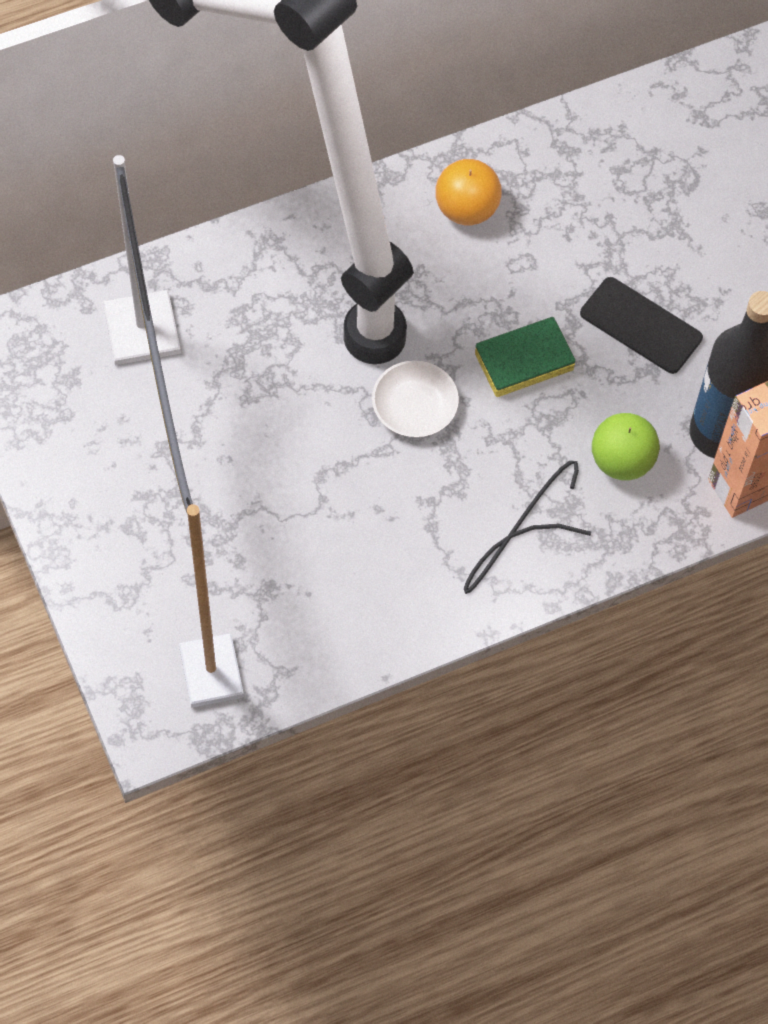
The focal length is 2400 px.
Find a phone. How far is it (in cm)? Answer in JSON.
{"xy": [641, 325], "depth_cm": 291.1}
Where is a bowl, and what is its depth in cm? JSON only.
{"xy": [415, 398], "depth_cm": 286.6}
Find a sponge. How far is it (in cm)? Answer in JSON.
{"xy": [524, 356], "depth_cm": 287.1}
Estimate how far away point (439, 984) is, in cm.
343.9
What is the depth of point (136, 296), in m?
2.818
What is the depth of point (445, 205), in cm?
293.2
